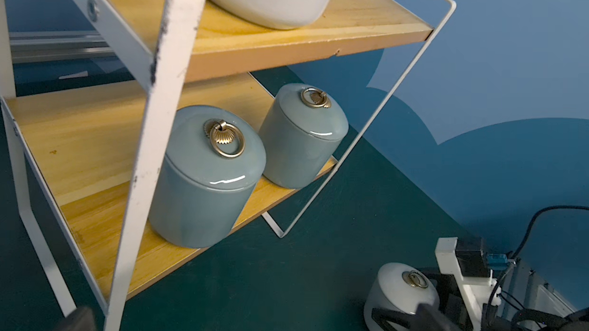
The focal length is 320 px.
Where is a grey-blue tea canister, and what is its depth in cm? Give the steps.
Position in the image: (304, 127)
Edges: (276, 183), (323, 91)
Span in the image = √((323 − 276)² + (183 − 91)²) = 103 px
Real span ≈ 9.3 cm
Depth = focal length × real span ÷ span in the image = 320 × 9.3 ÷ 103 = 28.9 cm
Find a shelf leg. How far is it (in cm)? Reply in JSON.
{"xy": [272, 222], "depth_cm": 48.5}
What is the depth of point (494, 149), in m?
0.672
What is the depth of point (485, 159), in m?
0.687
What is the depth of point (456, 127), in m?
0.710
